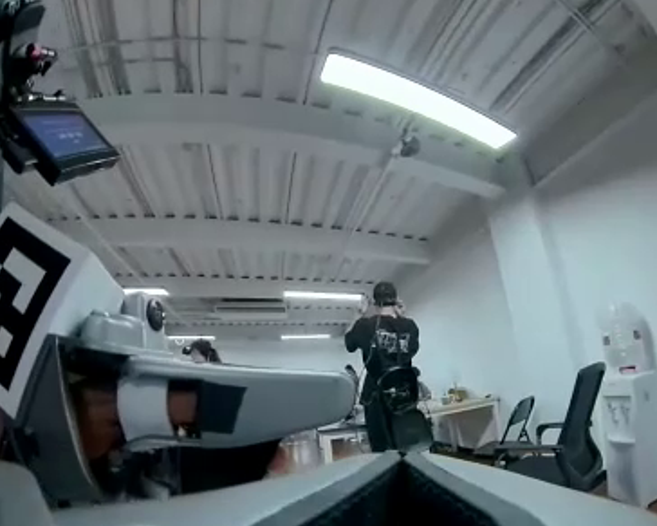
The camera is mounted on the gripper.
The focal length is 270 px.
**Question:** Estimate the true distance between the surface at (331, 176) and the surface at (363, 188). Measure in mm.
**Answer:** 362 mm

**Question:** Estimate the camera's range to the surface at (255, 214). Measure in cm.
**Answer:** 340.7 cm

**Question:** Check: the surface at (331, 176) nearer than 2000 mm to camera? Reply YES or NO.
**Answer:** NO

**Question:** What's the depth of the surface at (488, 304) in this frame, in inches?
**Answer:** 95.7 in

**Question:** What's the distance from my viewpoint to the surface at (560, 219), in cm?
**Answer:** 170.2 cm

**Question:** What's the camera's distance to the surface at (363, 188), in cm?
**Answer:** 291.9 cm

